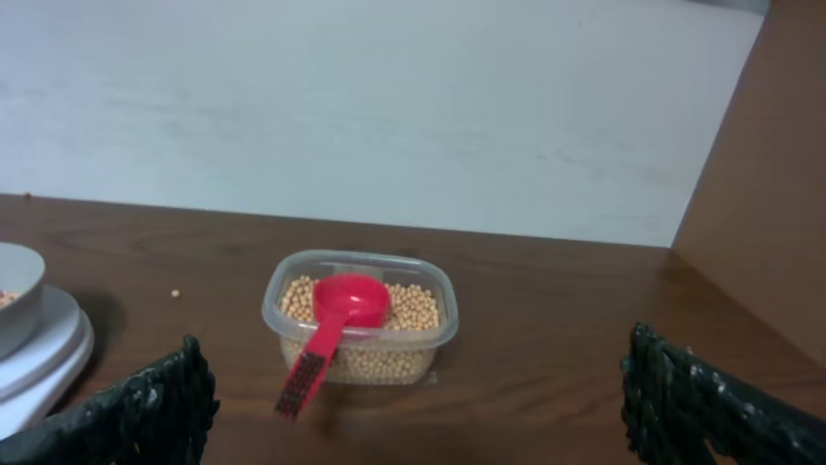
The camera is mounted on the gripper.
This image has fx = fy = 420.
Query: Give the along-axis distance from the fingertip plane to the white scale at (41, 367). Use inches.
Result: Approximately 5.8 in
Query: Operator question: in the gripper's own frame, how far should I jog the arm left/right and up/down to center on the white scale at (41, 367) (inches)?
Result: Left by 10.0 in, down by 5.3 in
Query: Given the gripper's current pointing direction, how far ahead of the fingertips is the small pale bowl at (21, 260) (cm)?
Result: Approximately 20.4 cm
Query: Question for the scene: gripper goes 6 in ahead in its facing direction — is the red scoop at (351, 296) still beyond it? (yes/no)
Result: Yes
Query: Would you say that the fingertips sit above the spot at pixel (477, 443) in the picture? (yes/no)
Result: Yes
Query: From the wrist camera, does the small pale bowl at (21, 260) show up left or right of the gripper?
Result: Left
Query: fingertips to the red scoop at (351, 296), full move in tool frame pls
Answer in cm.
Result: Left by 5.2 cm, down by 13.6 cm, forward by 24.1 cm
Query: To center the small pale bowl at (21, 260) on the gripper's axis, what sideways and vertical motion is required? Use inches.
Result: Left by 11.7 in, down by 3.2 in
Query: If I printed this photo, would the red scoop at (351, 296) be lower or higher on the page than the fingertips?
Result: Higher
